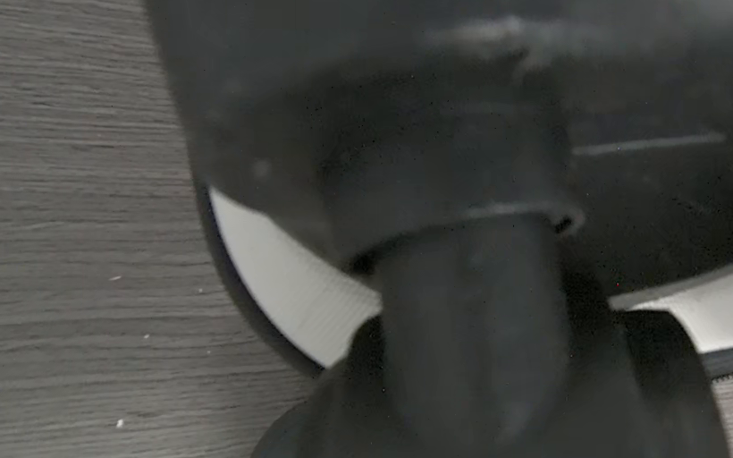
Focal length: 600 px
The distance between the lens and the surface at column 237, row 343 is 238 millimetres.
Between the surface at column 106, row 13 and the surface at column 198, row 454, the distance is 158 millimetres.
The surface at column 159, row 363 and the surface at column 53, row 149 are 80 millimetres apart.
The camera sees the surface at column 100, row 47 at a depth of 261 millimetres.
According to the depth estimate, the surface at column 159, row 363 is 235 millimetres from the camera.
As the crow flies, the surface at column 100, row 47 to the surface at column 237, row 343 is 116 millimetres.
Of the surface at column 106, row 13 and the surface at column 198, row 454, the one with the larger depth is the surface at column 106, row 13.
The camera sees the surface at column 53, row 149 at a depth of 251 millimetres.
